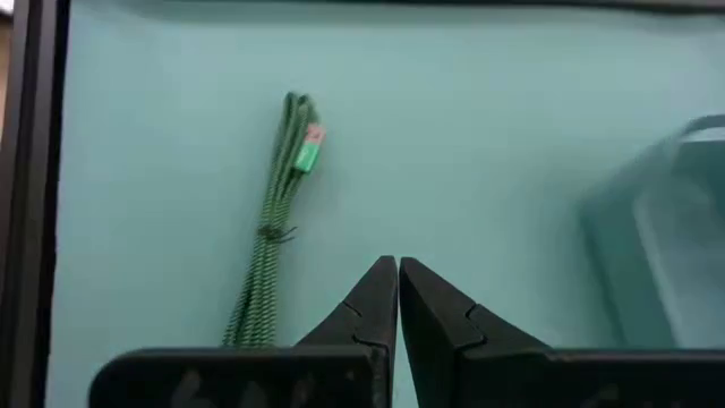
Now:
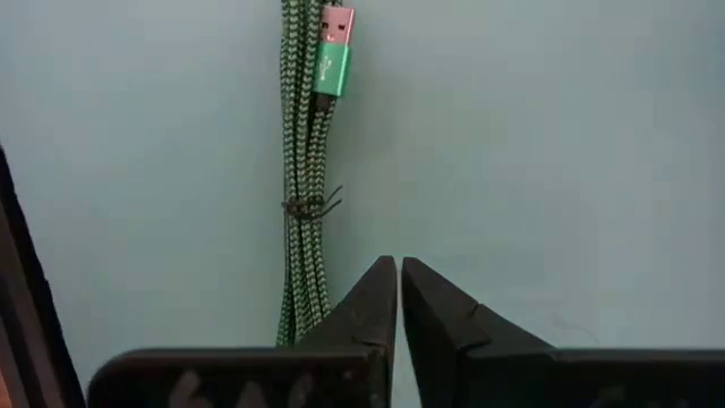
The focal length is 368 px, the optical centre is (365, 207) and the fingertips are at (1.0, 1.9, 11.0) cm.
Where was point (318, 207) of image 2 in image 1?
[282, 235]
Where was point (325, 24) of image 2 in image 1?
[307, 133]
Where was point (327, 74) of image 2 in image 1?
[302, 159]
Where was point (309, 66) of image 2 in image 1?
[293, 152]
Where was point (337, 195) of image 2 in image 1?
[295, 232]
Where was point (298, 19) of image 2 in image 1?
[293, 127]
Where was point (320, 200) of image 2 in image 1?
[284, 231]
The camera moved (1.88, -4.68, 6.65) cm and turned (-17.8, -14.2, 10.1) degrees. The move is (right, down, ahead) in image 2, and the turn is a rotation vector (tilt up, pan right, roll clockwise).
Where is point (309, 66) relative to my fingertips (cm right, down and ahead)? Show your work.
Same point in image 1: (293, 152)
Lens distortion: small
Corrected for the turn = (293, 152) rotated by (17.8, 14.2, -10.1) degrees = (363, 35)
Parallax in x = 363 - 309 = 54 px
Pixels from centre = 363 - 365 = -2 px
Depth = (focal length · move right - pixels from centre · move ahead) / parallax = (368 · 1.88 - (-2) · 6.65) / 54 = (691.84 - (-13.3)) / 54 = 705.14 / 54 = 13.1 cm
Right of the camera = (x - centre x) · depth / focal length = (309 - 365) · 13.1 / 368 = -2.0 cm
Down from the camera = (y - centre y) · depth / focal length = (66 - 207) · 13.1 / 368 = -5.0 cm
From the fingertips = (right, down, depth) - fingertips = (-2.0, -5.0, 13.1) - (1.0, 1.9, 11.0) = (-3.0, -6.9, 2.1) cm
Between the fingers? no
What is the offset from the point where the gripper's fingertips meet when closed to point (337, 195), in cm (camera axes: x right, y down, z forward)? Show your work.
Same point in image 1: (295, 232)
Lens distortion: small
Corrected for the turn = (295, 232) rotated by (17.8, 14.2, -10.1) degrees = (382, 120)
Parallax in y = 120 - 195 = -75 px
Pixels from centre = 120 - 207 = -87 px
Depth = (focal length · move down - pixels from centre · move ahead) / parallax = (368 · (-4.68) - (-87) · 6.65) / (-75) = (-1722.24 - (-578.55)) / (-75) = -1143.69 / (-75) = 15.2 cm
Right of the camera = (x - centre x) · depth / focal length = (337 - 365) · 15.2 / 368 = -1.2 cm
Down from the camera = (y - centre y) · depth / focal length = (195 - 207) · 15.2 / 368 = -0.5 cm
From the fingertips = (right, down, depth) - fingertips = (-1.2, -0.5, 15.2) - (1.0, 1.9, 11.0) = (-2.2, -2.4, 4.2) cm
Between the fingers? no
